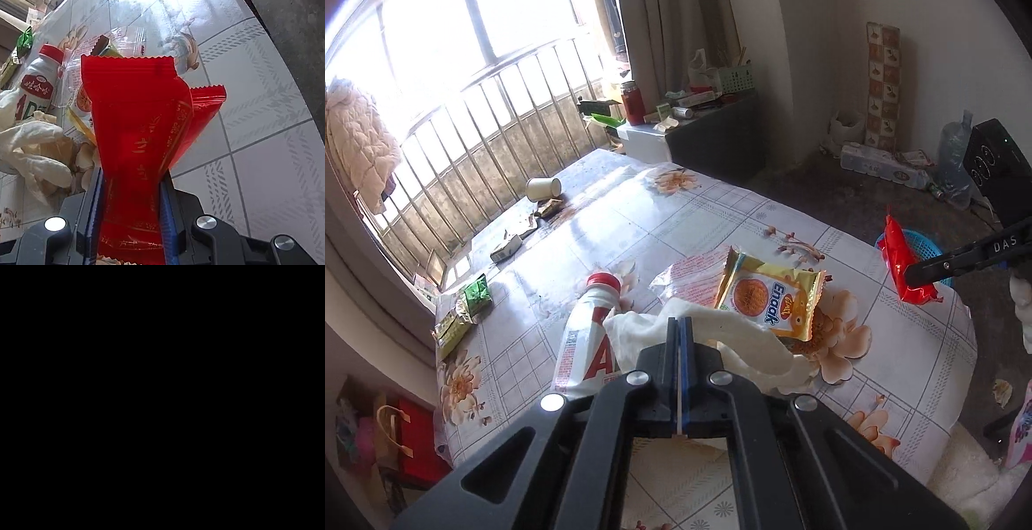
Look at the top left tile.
> Roughly how far is the red wrapper at <135, 120> from the spot at <0, 191> in the actual scene? In centimetres, please. Just the number.
41
> I want to know how far the red wrapper at <135, 120> is from the camera. In centimetres, please. Just the number.
11
> Range to the spot at <230, 204>? In centimetres, please. Just the number.
16
